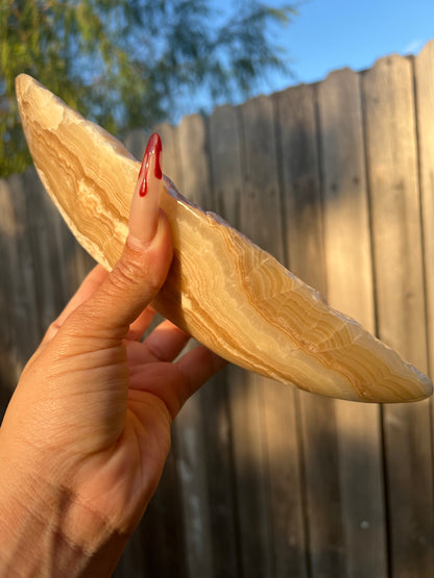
Question: I'm curious how wide the vertical wooden plank at pixel x=264, y=393 is.
Answer: Maybe 0.12 m.

Question: Tell me the distance from the viewpoint to the vertical wooden plank at pixel x=264, y=393.
Answer: The vertical wooden plank at pixel x=264, y=393 sits about 1.89 m away.

